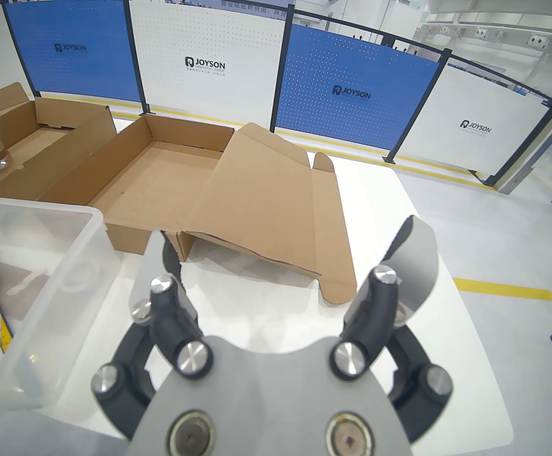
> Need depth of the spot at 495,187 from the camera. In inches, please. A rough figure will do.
94 inches.
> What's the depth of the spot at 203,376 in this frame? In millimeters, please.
54 millimeters.
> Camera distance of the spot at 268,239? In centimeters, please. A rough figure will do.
30 centimeters.
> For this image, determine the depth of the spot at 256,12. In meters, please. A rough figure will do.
1.74 meters.
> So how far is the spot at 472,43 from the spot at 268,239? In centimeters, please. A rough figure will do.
336 centimeters.
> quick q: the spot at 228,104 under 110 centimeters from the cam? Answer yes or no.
No.
